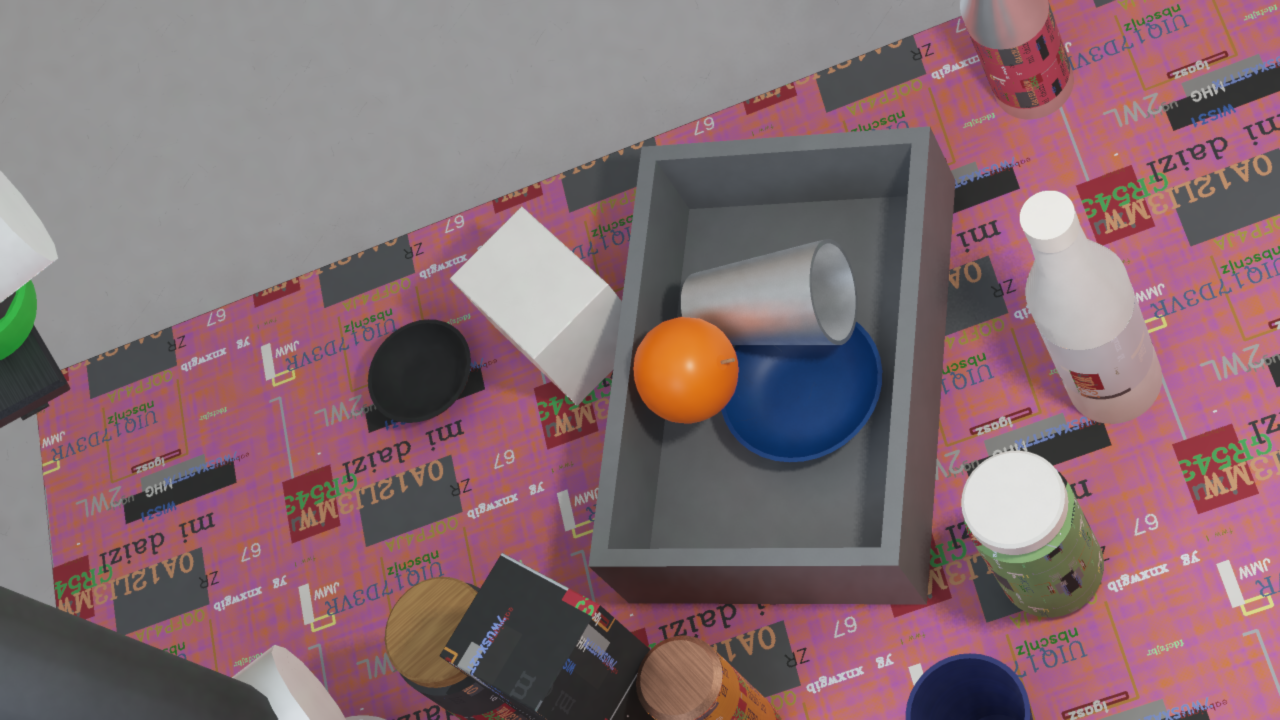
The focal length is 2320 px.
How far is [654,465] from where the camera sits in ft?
5.060

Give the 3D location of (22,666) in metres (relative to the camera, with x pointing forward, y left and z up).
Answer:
(1.071, 0.286, -0.142)

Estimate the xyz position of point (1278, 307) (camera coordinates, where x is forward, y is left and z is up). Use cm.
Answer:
(145.2, -40.0, 3.3)

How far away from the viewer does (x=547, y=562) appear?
61.18 inches

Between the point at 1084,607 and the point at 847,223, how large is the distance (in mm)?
321

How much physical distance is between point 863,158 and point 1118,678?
1.244 feet

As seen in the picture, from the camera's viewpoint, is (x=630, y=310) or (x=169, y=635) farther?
(x=169, y=635)

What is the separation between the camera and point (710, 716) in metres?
1.339

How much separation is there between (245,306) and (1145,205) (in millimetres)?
663

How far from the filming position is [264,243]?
9.505ft

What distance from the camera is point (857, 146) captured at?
4.971ft

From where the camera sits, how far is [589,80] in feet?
9.281

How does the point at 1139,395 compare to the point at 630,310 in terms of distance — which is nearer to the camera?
the point at 1139,395

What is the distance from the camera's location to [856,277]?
5.114 ft

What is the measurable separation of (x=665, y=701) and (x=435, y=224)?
0.495 m

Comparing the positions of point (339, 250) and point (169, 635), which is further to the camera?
point (339, 250)

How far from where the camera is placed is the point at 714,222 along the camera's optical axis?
1.614m

